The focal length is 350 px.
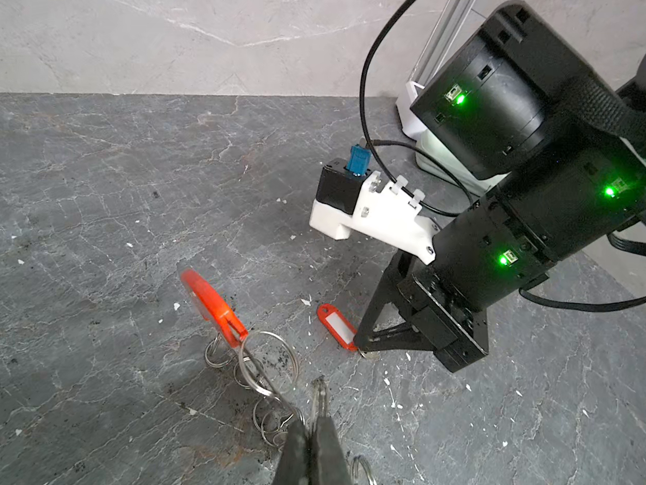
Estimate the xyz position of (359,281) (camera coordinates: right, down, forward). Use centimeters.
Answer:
(3.7, 3.8, 36.1)

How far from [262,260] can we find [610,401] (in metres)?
0.394

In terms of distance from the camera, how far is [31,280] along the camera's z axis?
0.245 meters

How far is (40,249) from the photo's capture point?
0.858ft

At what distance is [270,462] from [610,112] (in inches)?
10.18

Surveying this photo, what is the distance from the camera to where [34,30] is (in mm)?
351

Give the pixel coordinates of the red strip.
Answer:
[211, 303]

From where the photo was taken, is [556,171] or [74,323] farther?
[74,323]

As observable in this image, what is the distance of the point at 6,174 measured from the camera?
0.292 meters

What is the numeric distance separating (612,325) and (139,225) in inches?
23.23

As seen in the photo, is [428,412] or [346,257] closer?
[428,412]

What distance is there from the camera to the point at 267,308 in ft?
0.988

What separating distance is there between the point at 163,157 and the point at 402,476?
14.16 inches

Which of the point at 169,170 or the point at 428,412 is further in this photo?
the point at 169,170

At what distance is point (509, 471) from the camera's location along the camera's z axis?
0.285 metres

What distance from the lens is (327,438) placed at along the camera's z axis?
0.083 metres

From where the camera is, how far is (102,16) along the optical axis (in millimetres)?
378

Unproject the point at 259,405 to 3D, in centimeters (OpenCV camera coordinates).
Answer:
(-4.6, 10.9, 24.8)
